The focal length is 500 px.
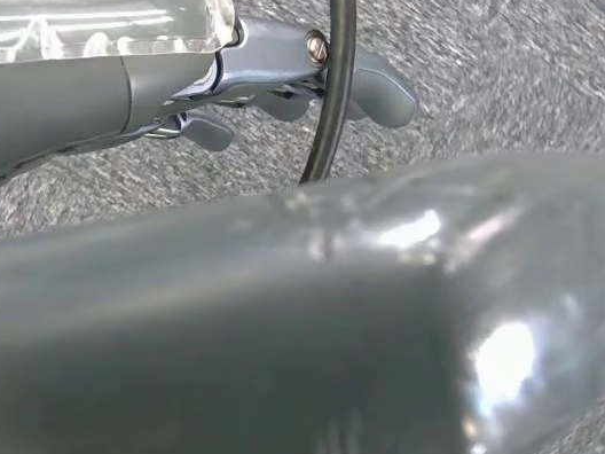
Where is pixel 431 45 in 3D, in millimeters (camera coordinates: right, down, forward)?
(170, -240, 666)

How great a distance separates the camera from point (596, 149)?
69.7 centimetres

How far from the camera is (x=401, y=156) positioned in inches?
27.53

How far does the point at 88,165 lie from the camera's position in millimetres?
709

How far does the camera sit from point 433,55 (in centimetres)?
66.9

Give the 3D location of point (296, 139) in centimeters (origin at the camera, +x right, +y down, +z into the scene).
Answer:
(-0.9, -12.2, 69.5)

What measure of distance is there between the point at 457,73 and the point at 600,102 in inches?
7.81

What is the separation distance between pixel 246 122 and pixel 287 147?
0.215 ft

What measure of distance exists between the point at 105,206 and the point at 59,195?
0.233 ft

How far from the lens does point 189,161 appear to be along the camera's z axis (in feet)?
2.313

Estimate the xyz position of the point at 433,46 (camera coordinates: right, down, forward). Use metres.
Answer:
(0.173, -0.239, 0.666)

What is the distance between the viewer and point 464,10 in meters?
0.656

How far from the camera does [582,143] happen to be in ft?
2.283

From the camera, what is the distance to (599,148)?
0.697 metres

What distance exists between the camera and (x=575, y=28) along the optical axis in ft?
2.163

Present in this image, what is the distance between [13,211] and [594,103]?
2.753 feet

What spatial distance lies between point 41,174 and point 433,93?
0.568m
